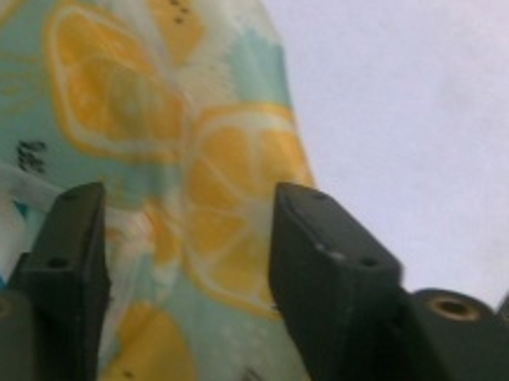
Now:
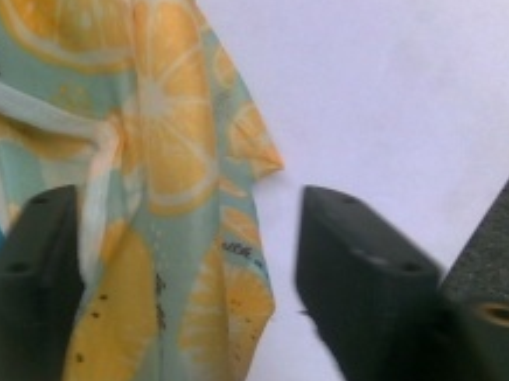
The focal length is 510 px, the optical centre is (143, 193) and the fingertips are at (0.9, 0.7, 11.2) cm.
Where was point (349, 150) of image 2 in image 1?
[386, 191]
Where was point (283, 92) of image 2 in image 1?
[321, 126]
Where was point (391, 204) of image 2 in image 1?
[427, 251]
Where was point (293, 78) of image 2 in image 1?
[332, 111]
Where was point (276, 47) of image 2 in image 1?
[316, 78]
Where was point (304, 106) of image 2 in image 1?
[342, 142]
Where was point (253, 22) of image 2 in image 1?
[293, 49]
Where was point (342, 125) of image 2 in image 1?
[381, 164]
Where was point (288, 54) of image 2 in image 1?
[328, 86]
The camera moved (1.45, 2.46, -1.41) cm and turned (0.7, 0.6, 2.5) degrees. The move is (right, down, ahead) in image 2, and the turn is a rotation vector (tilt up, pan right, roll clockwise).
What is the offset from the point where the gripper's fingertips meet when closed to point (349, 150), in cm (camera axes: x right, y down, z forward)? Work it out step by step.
Same point in image 1: (386, 191)
Lens distortion: small
Without the rotation = (386, 191) rotated by (-0.7, -0.6, -2.5) degrees = (379, 187)
Parallax in y = 187 - 150 = 37 px
Pixels from centre = 187 - 193 = -6 px
Depth = (focal length * move down - pixels from centre * move ahead) / parallax = (510 * 2.46 - (-6) * (-1.41)) / 37 = (1254.6 - 8.46) / 37 = 1246.14 / 37 = 33.7 cm
Right of the camera = (x - centre x) * depth / focal length = (349 - 143) * 33.7 / 510 = 13.6 cm
Down from the camera = (y - centre y) * depth / focal length = (150 - 193) * 33.7 / 510 = -2.8 cm
Offset = (right, down, depth) - fingertips = (13.6, -2.8, 33.7) - (0.9, 0.7, 11.2) = (12.7, -3.5, 22.5) cm
Between the fingers? no
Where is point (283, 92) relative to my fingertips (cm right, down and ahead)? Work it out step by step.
Same point in image 1: (321, 126)
Lens distortion: small
Without the rotation = (321, 126) rotated by (-0.7, -0.6, -2.5) degrees = (312, 125)
Parallax in y = 125 - 92 = 33 px
Pixels from centre = 125 - 193 = -68 px
Depth = (focal length * move down - pixels from centre * move ahead) / parallax = (510 * 2.46 - (-68) * (-1.41)) / 33 = (1254.6 - 95.88) / 33 = 1158.72 / 33 = 35.1 cm
Right of the camera = (x - centre x) * depth / focal length = (283 - 143) * 35.1 / 510 = 9.6 cm
Down from the camera = (y - centre y) * depth / focal length = (92 - 193) * 35.1 / 510 = -7.0 cm
Offset = (right, down, depth) - fingertips = (9.6, -7.0, 35.1) - (0.9, 0.7, 11.2) = (8.7, -7.7, 23.9) cm
Between the fingers? no
